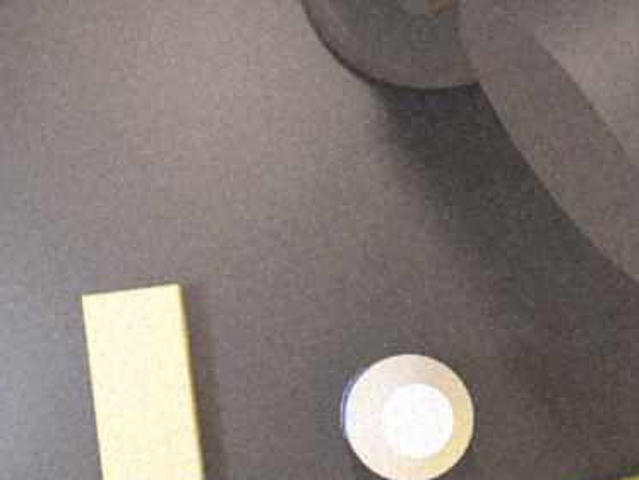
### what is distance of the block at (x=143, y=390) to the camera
~69.6 cm

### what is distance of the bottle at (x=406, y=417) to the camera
~59.9 cm

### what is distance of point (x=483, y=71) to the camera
~47.1 cm

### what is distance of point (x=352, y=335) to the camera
~72.6 cm

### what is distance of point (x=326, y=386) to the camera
~72.3 cm

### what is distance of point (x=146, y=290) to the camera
~70.1 cm

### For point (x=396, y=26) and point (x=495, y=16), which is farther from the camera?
point (x=396, y=26)

